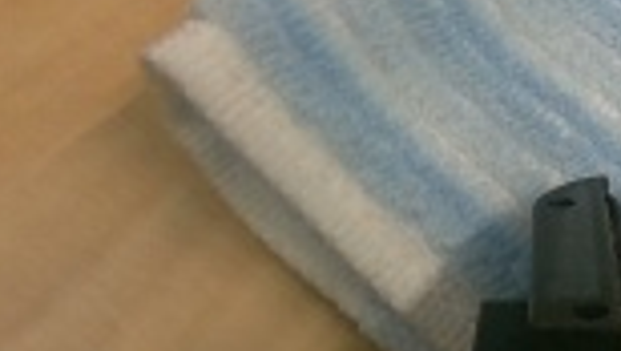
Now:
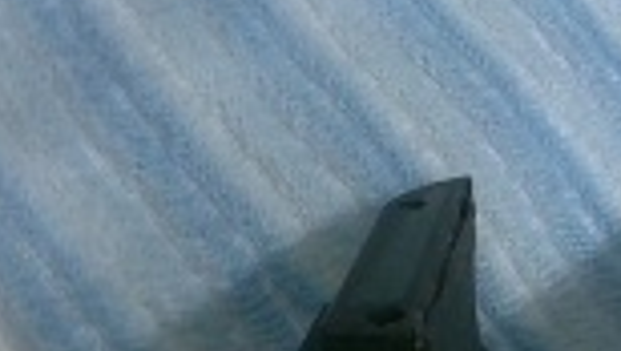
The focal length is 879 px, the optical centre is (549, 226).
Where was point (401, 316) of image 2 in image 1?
on the gripper
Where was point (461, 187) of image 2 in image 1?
on the gripper
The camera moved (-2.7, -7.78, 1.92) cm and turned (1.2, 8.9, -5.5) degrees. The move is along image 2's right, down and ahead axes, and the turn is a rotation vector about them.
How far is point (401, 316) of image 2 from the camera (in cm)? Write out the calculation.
Match in image 1: it moves with the camera, so can't triangulate
Depth by eye ≈ 7.4 cm
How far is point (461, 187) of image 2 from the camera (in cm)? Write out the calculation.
Match in image 1: it moves with the camera, so can't triangulate
Depth by eye ≈ 9.5 cm
